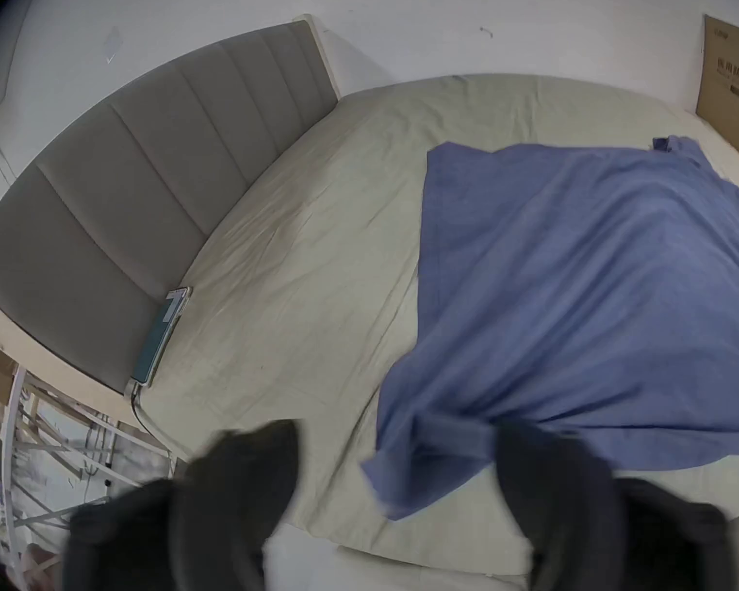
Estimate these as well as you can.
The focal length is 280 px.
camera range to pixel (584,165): 271 mm
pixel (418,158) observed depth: 397 mm
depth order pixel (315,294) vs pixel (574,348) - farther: Pixel (315,294)
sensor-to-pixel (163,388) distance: 280 mm
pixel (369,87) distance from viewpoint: 874 mm
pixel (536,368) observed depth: 171 mm
